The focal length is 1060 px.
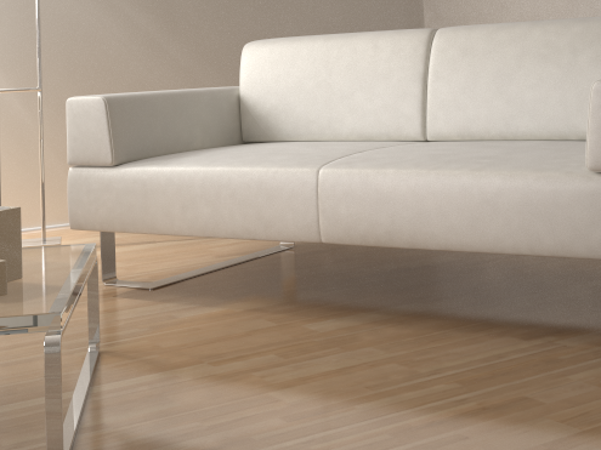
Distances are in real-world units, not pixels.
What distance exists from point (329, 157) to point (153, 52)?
2.24m

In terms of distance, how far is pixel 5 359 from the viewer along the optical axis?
2560 mm

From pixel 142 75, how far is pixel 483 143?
2.31m

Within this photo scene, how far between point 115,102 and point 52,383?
1.45 metres

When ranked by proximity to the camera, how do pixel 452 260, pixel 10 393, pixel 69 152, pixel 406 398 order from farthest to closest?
pixel 452 260 > pixel 69 152 > pixel 10 393 > pixel 406 398

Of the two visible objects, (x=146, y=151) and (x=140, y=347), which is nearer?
(x=140, y=347)

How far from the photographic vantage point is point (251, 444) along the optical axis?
192 cm

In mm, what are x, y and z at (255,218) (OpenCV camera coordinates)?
(-117, -19, 2834)

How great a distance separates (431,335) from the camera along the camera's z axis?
2566 millimetres

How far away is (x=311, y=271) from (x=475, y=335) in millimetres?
959

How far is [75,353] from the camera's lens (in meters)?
2.58

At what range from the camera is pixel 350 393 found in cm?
216

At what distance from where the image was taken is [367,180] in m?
2.63

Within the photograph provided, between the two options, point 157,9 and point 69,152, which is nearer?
point 69,152

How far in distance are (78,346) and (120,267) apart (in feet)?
3.38

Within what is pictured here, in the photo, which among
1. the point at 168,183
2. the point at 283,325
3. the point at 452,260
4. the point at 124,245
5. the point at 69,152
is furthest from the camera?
the point at 124,245

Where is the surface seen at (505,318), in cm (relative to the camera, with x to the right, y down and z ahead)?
(50, 22, 269)

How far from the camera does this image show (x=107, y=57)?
4736 millimetres

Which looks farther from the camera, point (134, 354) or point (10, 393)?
point (134, 354)

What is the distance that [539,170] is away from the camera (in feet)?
7.88

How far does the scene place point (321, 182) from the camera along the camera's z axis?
2.71 m

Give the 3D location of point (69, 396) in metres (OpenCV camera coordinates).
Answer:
(-0.46, 0.33, 2.25)

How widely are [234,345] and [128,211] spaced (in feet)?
2.22
